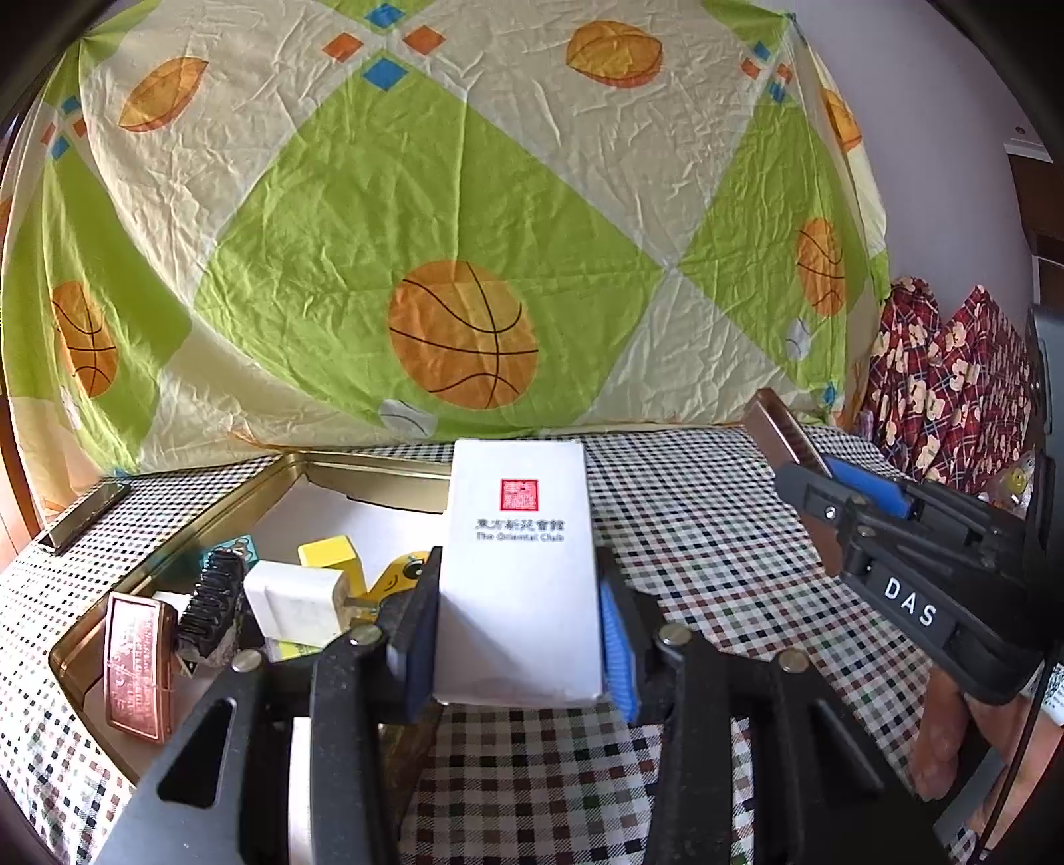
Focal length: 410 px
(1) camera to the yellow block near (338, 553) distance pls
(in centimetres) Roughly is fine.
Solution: 18 cm.
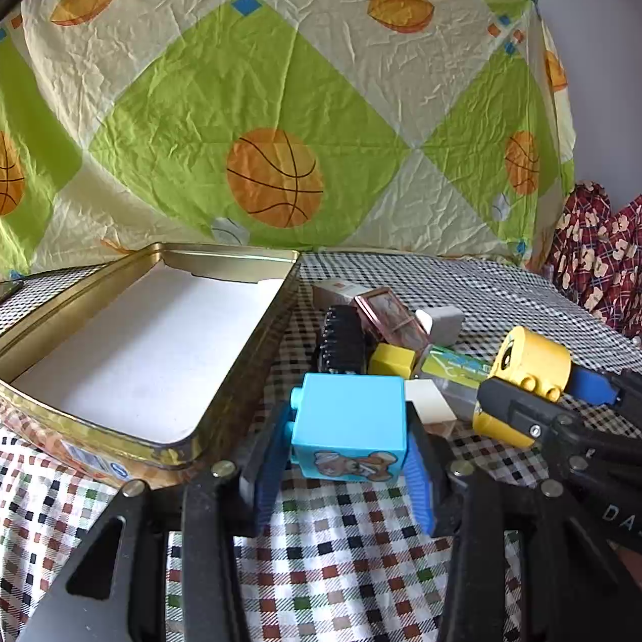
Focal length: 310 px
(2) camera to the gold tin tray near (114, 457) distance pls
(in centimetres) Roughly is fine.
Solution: 9 cm.
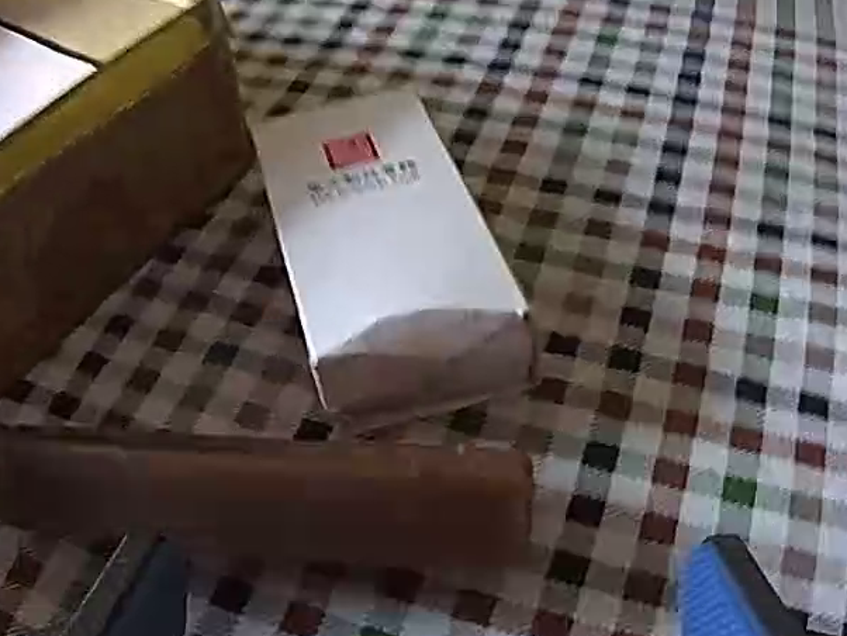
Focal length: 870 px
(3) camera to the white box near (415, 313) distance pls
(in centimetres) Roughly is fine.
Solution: 15 cm.
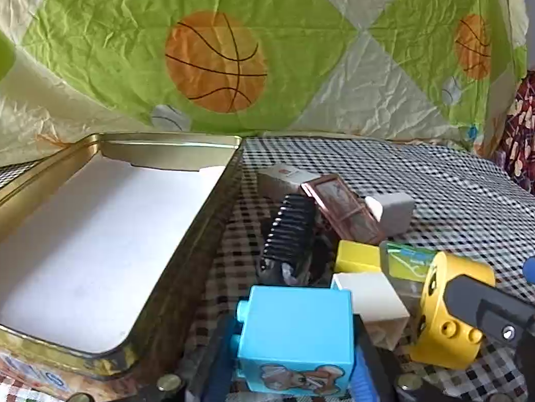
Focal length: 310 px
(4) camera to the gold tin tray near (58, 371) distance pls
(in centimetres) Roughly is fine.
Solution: 9 cm.
